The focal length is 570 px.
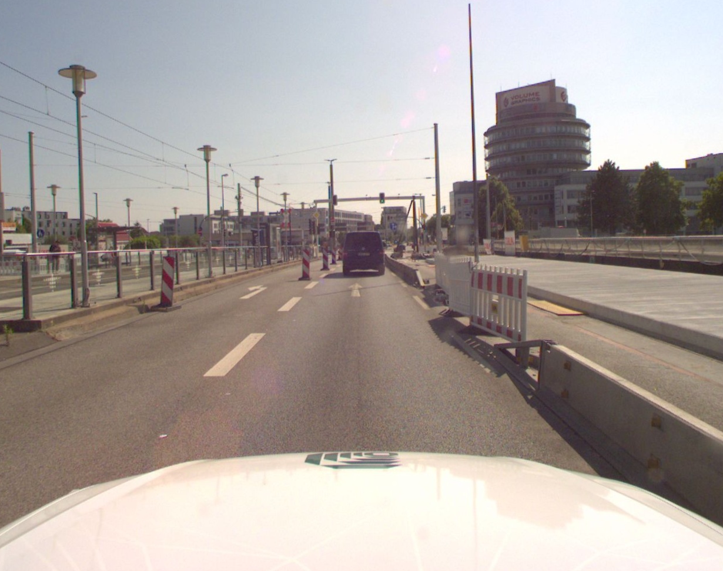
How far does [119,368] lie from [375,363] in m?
3.10

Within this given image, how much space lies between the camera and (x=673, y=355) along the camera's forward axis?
7797 millimetres

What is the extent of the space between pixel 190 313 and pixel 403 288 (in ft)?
24.2

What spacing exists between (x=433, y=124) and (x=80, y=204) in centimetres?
3322

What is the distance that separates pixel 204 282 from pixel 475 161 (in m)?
14.2

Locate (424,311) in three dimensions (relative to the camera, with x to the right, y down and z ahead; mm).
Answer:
(1289, 503, 12068)

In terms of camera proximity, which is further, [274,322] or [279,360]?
[274,322]

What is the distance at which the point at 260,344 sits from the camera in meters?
8.44

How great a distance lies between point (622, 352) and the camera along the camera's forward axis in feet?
25.0

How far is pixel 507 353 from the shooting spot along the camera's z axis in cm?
741

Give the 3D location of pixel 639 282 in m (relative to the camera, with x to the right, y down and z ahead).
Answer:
(7.26, -0.12, 15.23)

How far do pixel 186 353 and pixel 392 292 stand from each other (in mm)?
9198

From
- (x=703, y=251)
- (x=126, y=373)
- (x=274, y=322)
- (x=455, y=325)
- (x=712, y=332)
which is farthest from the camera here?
(x=703, y=251)

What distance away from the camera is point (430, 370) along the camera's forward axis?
6655 millimetres

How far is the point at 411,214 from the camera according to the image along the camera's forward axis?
55984mm

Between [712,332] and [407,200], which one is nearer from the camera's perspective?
[712,332]

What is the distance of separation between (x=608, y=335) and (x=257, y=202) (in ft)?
70.4

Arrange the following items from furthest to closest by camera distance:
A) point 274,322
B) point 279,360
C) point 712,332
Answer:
point 274,322 > point 712,332 > point 279,360

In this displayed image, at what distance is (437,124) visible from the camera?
40.5m

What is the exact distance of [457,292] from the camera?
10.7 meters

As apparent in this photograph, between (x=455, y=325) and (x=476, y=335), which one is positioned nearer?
(x=476, y=335)

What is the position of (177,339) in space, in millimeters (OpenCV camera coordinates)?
(-2905, 815, 8942)

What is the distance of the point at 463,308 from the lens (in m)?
10.1
